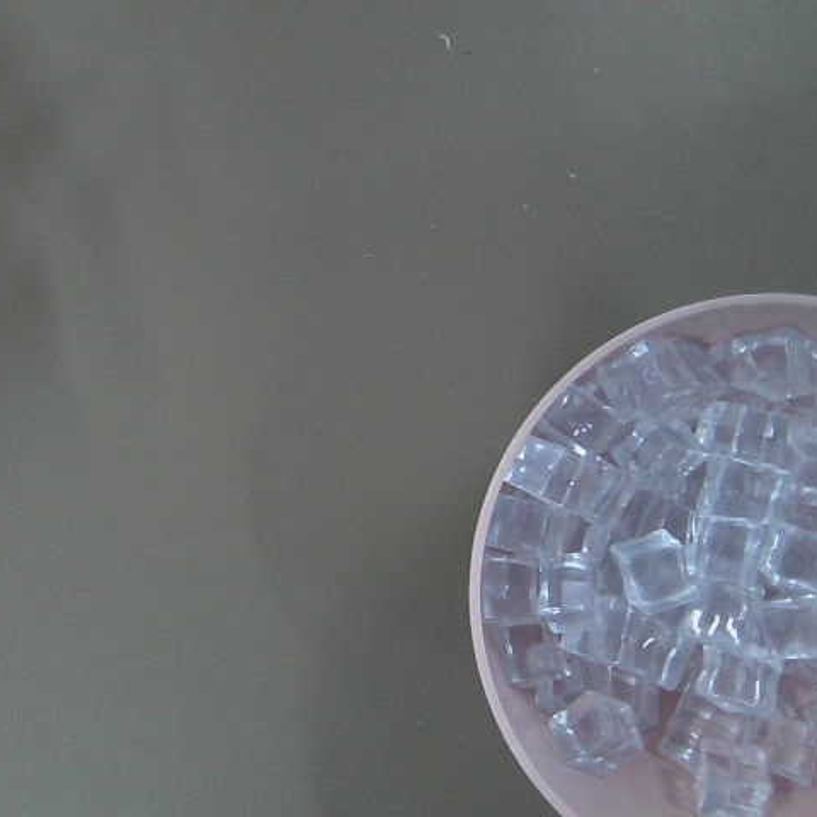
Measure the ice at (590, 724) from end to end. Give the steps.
Real size: about 2.9 cm
Opposite edges: (573, 702), (619, 764)
Size in the image = sqrt((619 - 573)^2 + (764 - 702)^2) = 77 px
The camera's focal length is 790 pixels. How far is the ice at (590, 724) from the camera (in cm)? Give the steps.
Depth = focal length * real size / size in the image = 790 * 2.9 / 77 = 29.8 cm
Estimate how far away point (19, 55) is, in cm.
37.0
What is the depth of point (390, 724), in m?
0.35
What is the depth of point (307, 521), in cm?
35.8
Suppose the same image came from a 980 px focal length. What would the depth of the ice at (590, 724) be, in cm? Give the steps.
Depth = focal length * real size / size in the image = 980 * 2.9 / 77 = 36.9 cm
